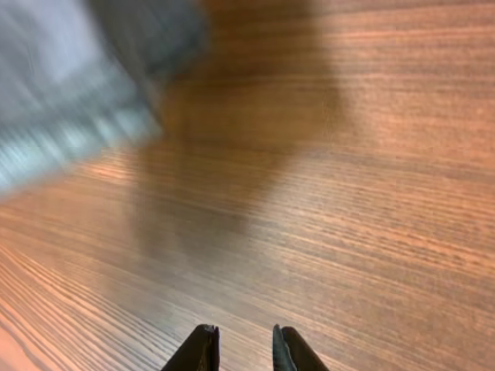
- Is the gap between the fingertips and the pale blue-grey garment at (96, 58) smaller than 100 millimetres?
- nope
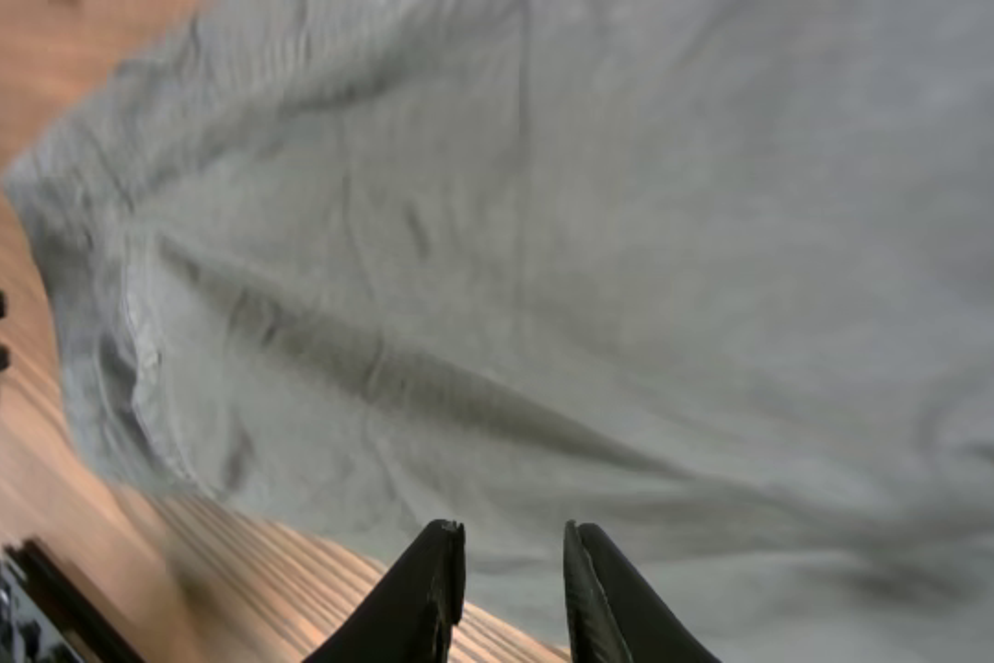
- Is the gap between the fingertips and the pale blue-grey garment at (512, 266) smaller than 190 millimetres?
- yep
